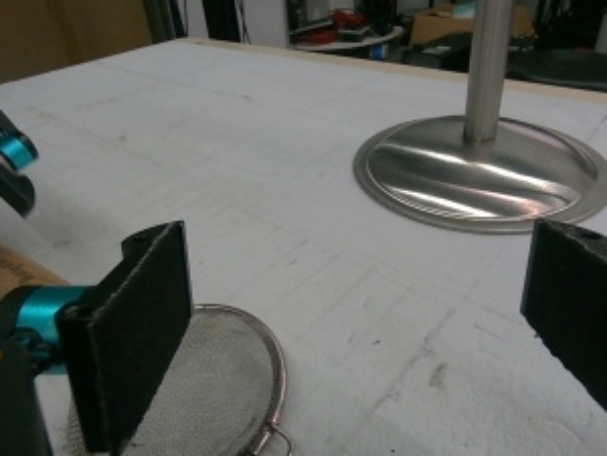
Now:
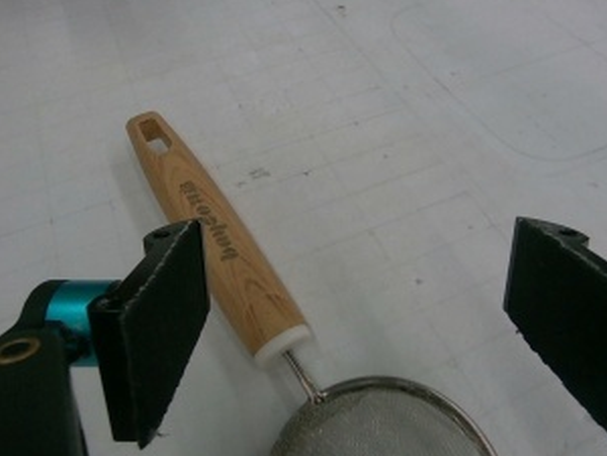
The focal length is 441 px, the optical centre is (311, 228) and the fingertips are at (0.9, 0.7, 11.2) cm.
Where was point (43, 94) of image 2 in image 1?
out of view
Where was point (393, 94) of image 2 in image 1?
[169, 171]
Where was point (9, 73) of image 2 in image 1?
out of view
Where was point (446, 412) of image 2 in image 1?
[252, 325]
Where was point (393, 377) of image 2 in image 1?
[212, 304]
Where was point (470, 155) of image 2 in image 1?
[231, 186]
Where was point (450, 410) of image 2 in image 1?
[255, 323]
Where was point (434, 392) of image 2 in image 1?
[242, 310]
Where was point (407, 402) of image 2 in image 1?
[224, 320]
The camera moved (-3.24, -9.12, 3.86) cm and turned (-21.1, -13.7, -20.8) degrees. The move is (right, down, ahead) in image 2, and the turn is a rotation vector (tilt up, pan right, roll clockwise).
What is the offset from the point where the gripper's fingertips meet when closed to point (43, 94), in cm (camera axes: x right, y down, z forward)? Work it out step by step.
Same point in image 1: out of view, so can't triangulate
Depth by eye ≈ 22.9 cm
Right of the camera = (x − centre x) × depth ÷ focal length = (43 − 311) × 22.9 ÷ 441 = -13.9 cm
Down from the camera = (y − centre y) × depth ÷ focal length = (94 − 228) × 22.9 ÷ 441 = -7.0 cm
Offset = (right, down, depth) − fingertips = (-13.9, -7.0, 22.9) − (0.9, 0.7, 11.2) = (-14.8, -7.7, 11.7) cm
If I closed now, would that point be between the fingertips? no
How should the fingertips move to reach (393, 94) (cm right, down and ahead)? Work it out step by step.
Same point in image 1: (169, 171)
Lens distortion: small
Corrected for the turn = (169, 171) rotated by (21.1, 13.7, 20.8) degrees = (329, -36)
Parallax in y = -36 − 94 = -130 px
Pixels from centre = -36 − 228 = -264 px
Depth = (focal length × move down − pixels from centre × move ahead) ÷ parallax = (441 × (-9.12) − (-264) × 3.86) ÷ (-130) = (-4021.92 − (-1019.04)) ÷ (-130) = -3002.88 ÷ (-130) = 23.1 cm
Right of the camera = (x − centre x) × depth ÷ focal length = (393 − 311) × 23.1 ÷ 441 = 4.3 cm
Down from the camera = (y − centre y) × depth ÷ focal length = (94 − 228) × 23.1 ÷ 441 = -7.0 cm
Offset = (right, down, depth) − fingertips = (4.3, -7.0, 23.1) − (0.9, 0.7, 11.2) = (3.4, -7.7, 11.9) cm
If I closed now, would that point be between the fingertips? no
